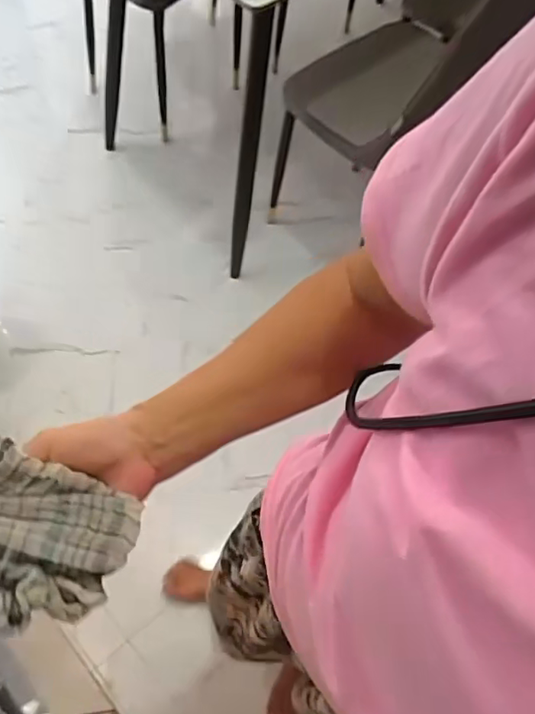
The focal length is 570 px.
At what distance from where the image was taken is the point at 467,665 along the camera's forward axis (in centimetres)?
21.5

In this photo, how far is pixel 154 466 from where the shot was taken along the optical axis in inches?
15.41

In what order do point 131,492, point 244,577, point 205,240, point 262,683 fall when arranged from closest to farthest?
point 131,492, point 244,577, point 262,683, point 205,240

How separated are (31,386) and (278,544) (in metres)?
1.125

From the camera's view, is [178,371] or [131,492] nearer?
[131,492]

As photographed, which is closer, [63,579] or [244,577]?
[63,579]

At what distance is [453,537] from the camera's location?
0.214m

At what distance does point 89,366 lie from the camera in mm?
1469

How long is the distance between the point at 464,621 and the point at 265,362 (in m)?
0.228

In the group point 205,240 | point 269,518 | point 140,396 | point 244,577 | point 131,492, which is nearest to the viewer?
point 131,492

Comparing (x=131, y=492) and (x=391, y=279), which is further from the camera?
(x=131, y=492)

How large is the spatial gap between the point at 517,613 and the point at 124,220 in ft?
5.514

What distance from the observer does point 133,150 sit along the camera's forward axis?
1.847 m

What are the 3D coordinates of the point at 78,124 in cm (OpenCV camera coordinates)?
(-62.2, -74.1, 190.6)

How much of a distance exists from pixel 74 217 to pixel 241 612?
137.1 centimetres

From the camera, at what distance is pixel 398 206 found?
291 millimetres

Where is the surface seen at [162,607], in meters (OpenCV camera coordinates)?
(-0.229, 0.546, 1.164)

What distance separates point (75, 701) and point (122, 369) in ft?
2.665

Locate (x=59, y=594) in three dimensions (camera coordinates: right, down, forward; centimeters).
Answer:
(-13.8, 15.7, 34.7)

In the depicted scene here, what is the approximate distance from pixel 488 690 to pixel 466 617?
0.101 feet

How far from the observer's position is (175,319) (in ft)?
5.103

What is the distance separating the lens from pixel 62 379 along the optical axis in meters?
1.441

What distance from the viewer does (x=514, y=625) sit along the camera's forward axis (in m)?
0.201
